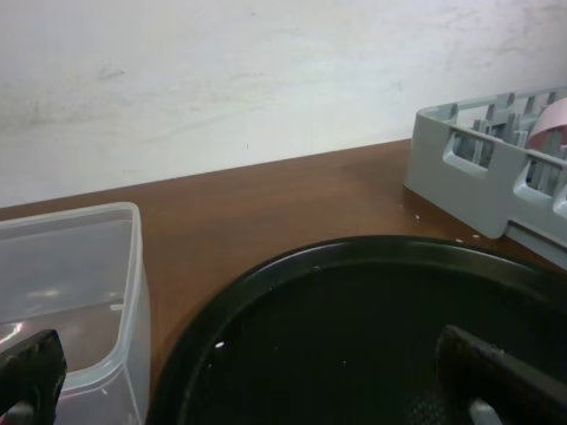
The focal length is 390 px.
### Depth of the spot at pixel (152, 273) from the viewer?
That's 40.2 cm.

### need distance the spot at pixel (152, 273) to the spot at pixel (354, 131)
Roughly 43.1 cm.

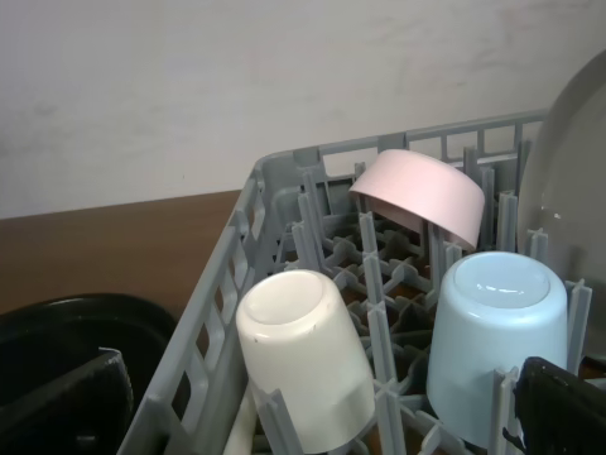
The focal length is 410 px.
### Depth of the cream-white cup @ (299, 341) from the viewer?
That's 20.1 cm.

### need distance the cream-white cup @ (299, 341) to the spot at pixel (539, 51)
Roughly 51.9 cm.

